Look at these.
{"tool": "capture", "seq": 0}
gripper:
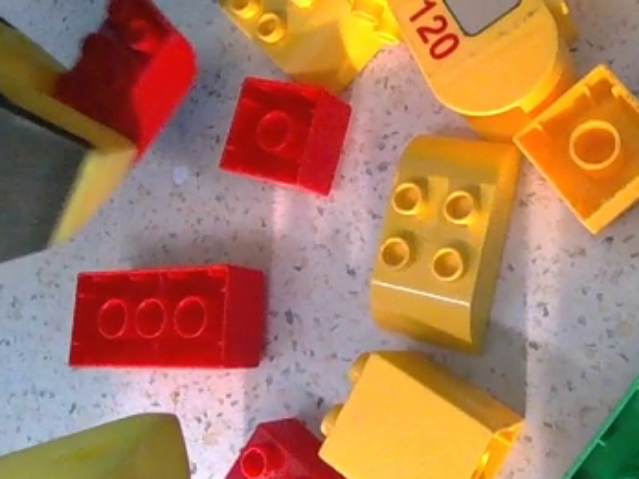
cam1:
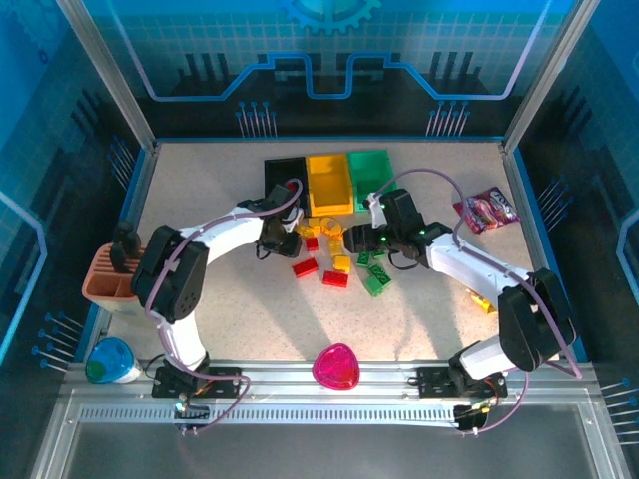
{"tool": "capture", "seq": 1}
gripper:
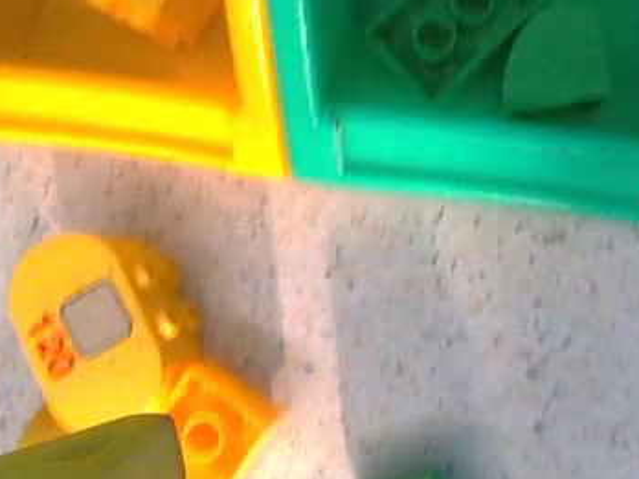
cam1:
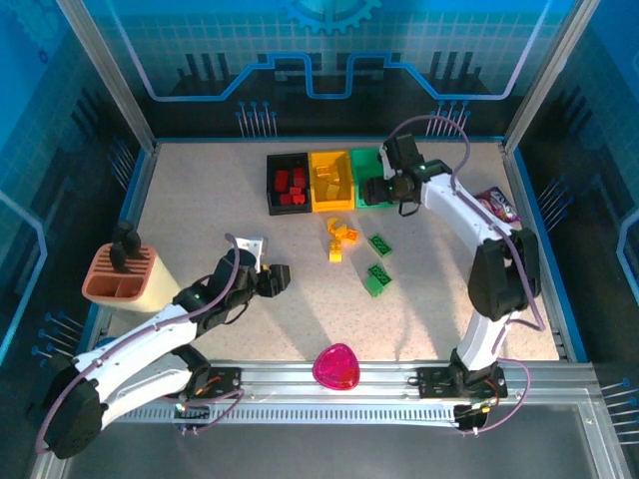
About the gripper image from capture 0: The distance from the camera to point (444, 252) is 0.195 metres.
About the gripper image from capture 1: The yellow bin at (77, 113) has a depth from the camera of 0.225 metres.
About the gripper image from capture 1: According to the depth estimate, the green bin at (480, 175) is 0.198 metres from the camera.
